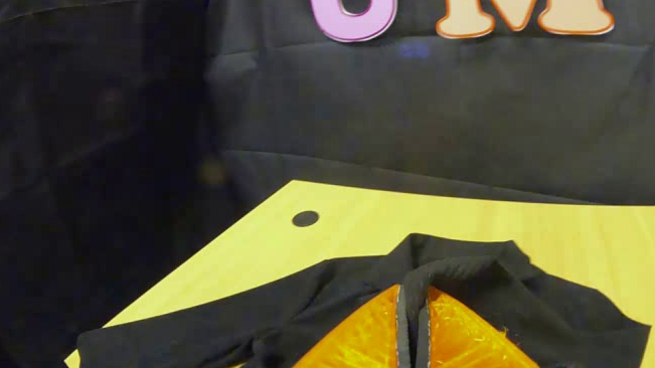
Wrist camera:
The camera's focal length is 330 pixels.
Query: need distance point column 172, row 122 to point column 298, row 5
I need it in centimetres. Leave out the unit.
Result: 56.2
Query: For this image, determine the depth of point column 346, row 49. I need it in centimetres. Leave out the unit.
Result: 76.3
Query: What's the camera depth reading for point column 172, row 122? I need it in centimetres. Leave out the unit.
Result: 98.6
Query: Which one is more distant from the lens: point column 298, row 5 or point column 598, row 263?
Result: point column 298, row 5
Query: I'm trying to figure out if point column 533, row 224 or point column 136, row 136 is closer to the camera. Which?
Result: point column 533, row 224
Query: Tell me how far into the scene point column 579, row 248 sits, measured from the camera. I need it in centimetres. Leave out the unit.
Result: 38.5
